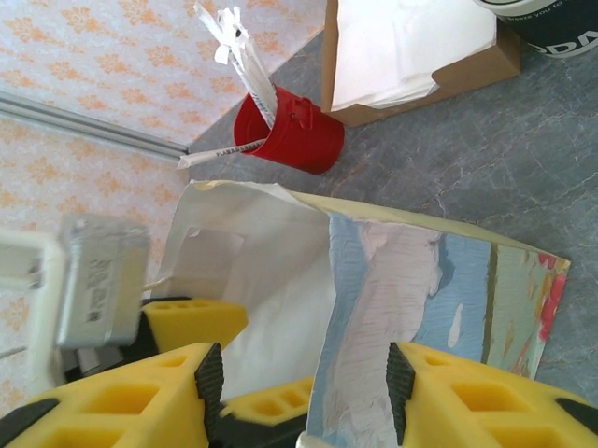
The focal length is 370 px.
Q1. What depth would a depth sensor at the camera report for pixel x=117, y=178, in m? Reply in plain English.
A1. Pixel x=117, y=178 is at a depth of 0.839 m.

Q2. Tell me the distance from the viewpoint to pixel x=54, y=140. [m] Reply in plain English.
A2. Seen from the camera, pixel x=54, y=140 lies at a depth of 0.770 m.

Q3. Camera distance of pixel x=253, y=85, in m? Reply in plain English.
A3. In this image, the depth of pixel x=253, y=85 is roughly 0.371 m.

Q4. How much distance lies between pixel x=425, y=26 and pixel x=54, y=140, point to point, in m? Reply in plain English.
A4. The vector from pixel x=425, y=26 to pixel x=54, y=140 has a length of 0.768 m.

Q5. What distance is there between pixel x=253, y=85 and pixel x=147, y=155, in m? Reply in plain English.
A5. Between pixel x=253, y=85 and pixel x=147, y=155, the distance is 0.628 m.

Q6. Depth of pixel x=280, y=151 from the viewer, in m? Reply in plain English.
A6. Relative to the camera, pixel x=280, y=151 sits at a depth of 0.452 m.

